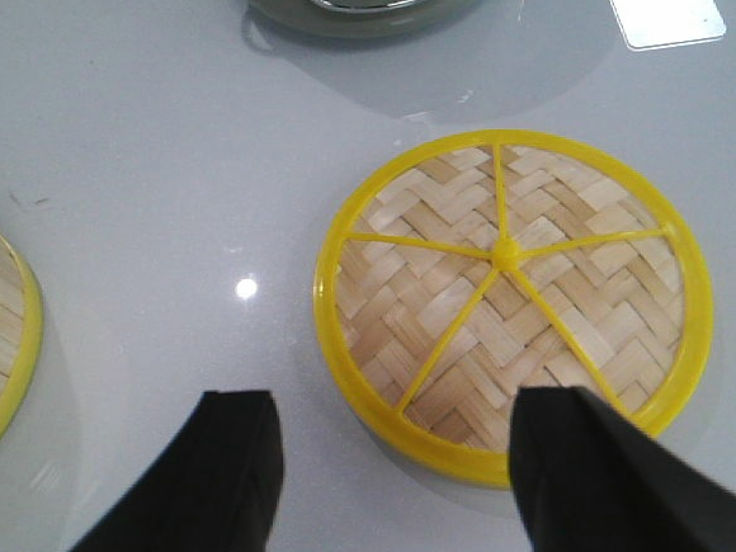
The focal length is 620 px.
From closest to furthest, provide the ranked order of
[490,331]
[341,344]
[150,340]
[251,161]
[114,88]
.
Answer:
1. [490,331]
2. [341,344]
3. [150,340]
4. [251,161]
5. [114,88]

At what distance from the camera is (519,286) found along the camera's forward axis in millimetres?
328

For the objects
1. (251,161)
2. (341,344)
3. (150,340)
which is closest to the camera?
(341,344)

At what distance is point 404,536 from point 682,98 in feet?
1.104

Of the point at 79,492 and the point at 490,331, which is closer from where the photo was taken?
the point at 490,331

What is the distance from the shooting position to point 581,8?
1.563 ft

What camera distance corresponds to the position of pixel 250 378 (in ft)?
1.201

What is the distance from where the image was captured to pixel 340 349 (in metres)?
0.345

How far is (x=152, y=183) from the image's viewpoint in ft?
1.455

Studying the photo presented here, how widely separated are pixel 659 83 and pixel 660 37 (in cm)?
4.5

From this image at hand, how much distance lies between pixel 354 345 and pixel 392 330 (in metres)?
0.023

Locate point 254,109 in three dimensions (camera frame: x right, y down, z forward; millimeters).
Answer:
(-84, -124, 466)

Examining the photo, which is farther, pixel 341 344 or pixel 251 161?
pixel 251 161

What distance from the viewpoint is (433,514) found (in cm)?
31.9

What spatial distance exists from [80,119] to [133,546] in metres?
0.473

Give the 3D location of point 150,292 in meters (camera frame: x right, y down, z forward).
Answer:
(-0.138, 0.010, 0.401)

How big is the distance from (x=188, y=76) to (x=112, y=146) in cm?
8.1

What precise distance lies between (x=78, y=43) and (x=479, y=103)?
33.6 centimetres

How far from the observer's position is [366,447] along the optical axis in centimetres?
33.9

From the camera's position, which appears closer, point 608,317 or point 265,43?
point 608,317

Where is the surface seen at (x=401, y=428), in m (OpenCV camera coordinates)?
(0.017, 0.078, 0.320)

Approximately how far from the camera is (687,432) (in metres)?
0.324

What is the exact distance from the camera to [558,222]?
349 millimetres
